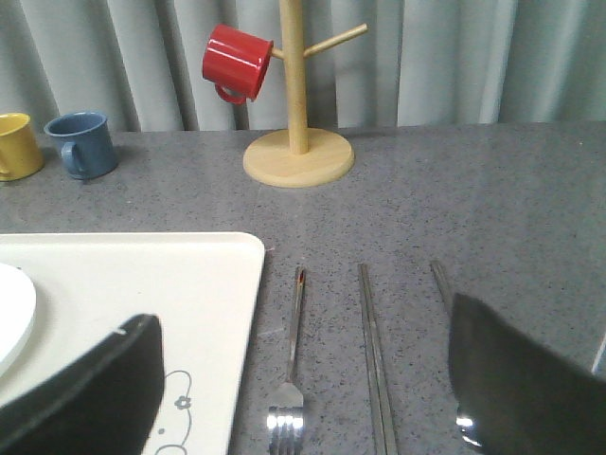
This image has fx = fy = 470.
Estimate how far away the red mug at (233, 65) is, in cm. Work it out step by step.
Real size: about 7.0 cm
Edge pixels: (203, 55), (263, 76)
Size in the image = sqrt((263 - 203)^2 + (76 - 55)^2) = 64 px
Depth = focal length * real size / size in the image = 470 * 7.0 / 64 = 51.4 cm
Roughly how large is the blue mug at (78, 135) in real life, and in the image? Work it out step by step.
Real size: about 9.4 cm
Edge pixels: (72, 112), (89, 179)
Size in the image = sqrt((89 - 72)^2 + (179 - 112)^2) = 69 px
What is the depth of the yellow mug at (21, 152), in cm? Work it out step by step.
Real size: about 8.7 cm
Edge pixels: (21, 114), (21, 177)
Size in the image = 177 - 114 = 63 px
Depth = focal length * real size / size in the image = 470 * 8.7 / 63 = 64.9 cm
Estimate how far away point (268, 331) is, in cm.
39.0
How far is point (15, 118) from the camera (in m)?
0.637
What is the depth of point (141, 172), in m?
0.621
